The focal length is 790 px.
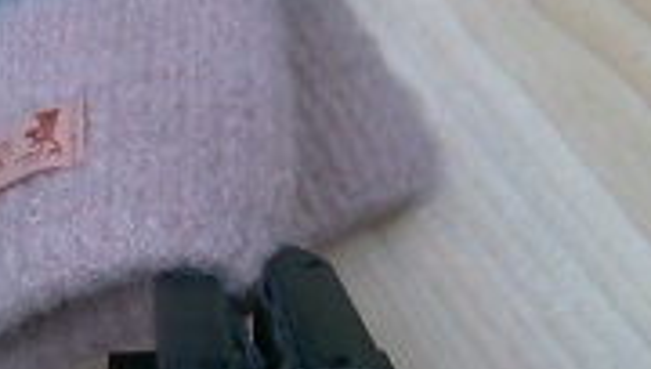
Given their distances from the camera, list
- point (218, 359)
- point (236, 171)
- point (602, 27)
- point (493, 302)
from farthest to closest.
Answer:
point (602, 27) > point (493, 302) > point (236, 171) > point (218, 359)

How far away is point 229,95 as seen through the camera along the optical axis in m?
0.112

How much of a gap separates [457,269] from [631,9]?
0.071m

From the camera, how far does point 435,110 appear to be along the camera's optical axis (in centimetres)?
17.9

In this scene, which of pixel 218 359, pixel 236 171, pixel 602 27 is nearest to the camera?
pixel 218 359

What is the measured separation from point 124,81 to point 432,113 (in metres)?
0.078

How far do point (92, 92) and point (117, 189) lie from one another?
3.5 centimetres

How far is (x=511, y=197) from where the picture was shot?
0.176 metres

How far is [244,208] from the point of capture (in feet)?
0.341

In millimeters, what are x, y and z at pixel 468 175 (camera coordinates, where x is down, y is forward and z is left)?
(-1, 176, -29)

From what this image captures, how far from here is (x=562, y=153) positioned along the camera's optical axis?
18.1 centimetres

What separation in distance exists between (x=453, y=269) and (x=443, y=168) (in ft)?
0.072

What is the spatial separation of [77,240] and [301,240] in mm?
72

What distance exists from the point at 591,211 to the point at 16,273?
0.412ft

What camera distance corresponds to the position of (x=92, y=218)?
9.6 centimetres

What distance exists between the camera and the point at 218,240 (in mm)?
99

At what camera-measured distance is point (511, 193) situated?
177 millimetres

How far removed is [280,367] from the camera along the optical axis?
0.082 meters

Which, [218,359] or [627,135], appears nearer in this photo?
[218,359]

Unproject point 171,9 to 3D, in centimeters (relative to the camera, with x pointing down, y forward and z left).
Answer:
(-3.0, 13.6, 2.7)

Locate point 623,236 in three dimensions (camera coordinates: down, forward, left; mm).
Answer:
(12, 178, -60)

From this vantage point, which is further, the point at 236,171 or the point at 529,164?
the point at 529,164

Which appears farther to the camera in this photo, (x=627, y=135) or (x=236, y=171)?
(x=627, y=135)
